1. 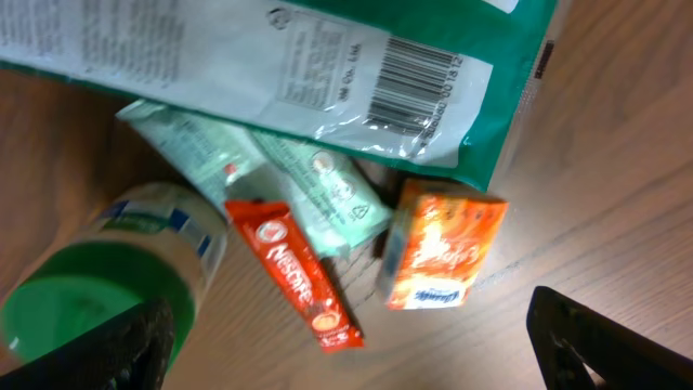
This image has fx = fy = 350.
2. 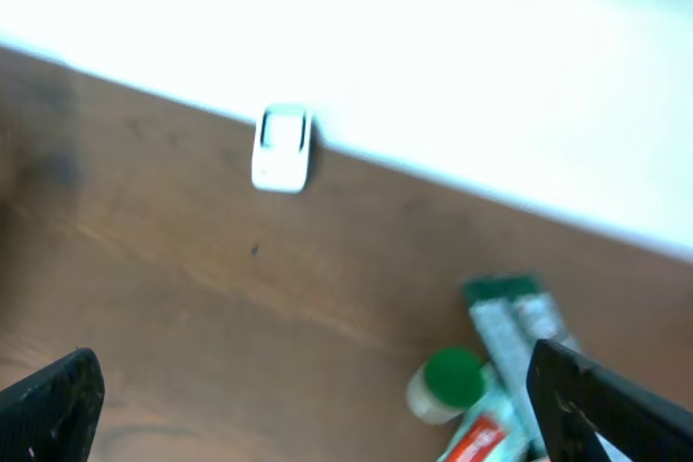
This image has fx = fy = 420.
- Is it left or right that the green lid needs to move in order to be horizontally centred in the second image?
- left
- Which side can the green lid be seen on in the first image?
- left
